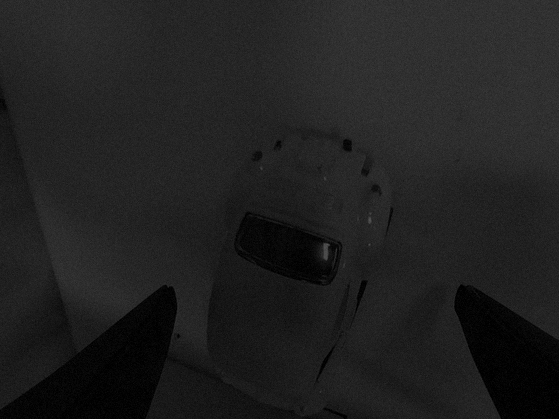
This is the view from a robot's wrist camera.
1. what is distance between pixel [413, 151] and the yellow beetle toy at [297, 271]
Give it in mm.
45 millimetres
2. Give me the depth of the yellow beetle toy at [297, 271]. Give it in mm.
79 millimetres
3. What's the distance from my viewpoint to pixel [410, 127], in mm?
90 millimetres
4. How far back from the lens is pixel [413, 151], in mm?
92 millimetres
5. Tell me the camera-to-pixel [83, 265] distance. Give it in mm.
165 millimetres
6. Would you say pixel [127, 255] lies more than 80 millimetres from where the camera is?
yes
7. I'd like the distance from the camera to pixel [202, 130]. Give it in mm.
111 millimetres
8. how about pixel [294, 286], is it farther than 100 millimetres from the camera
no
